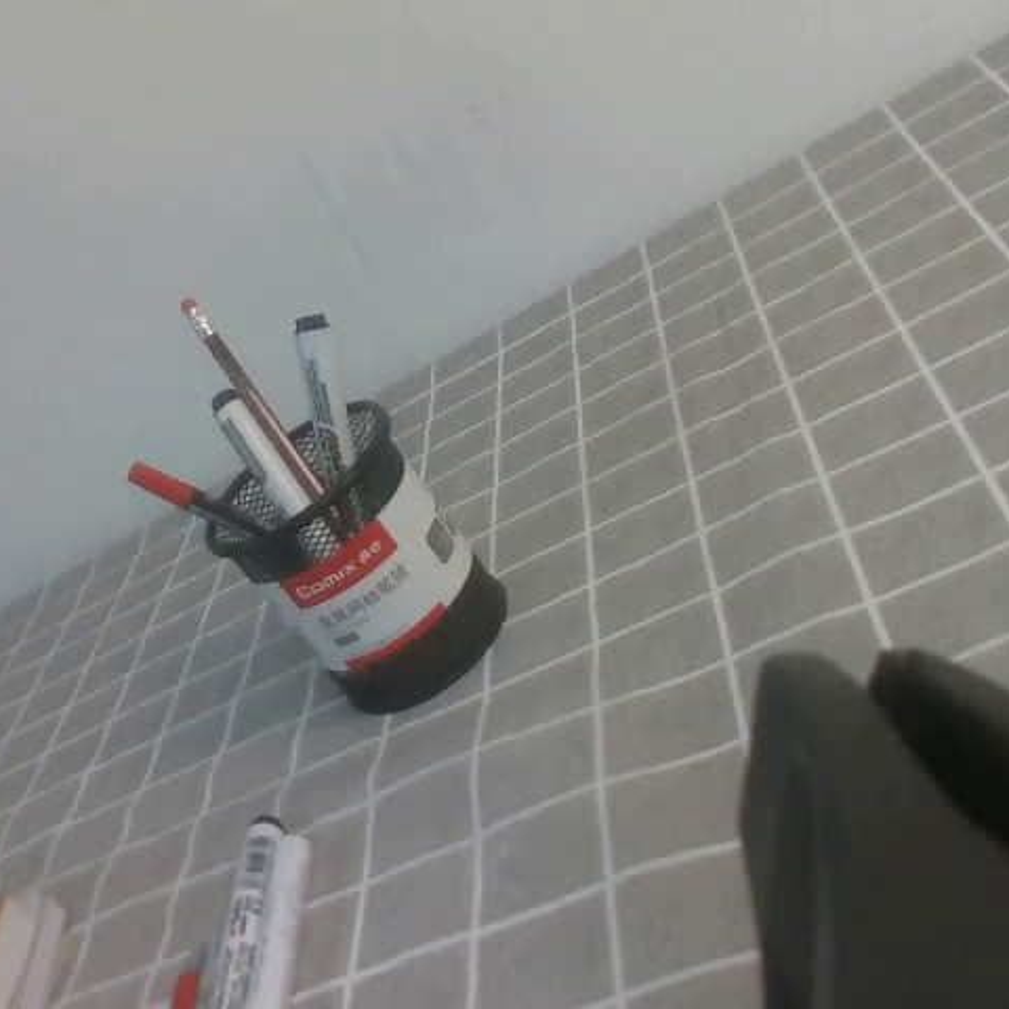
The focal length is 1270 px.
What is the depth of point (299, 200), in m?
0.793
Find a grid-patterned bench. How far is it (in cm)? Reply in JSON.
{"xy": [717, 484], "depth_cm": 52.2}
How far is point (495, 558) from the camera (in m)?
0.586
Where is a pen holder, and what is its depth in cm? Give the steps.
Location: (377, 600)
Edges: (286, 618), (440, 515)
Size in the image = √((440 - 286)² + (618 - 515)²) = 185 px
Real size ≈ 7.6 cm
Depth = focal length · real size / size in the image = 1270 · 7.6 / 185 = 52.2 cm
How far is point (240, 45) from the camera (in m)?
0.745
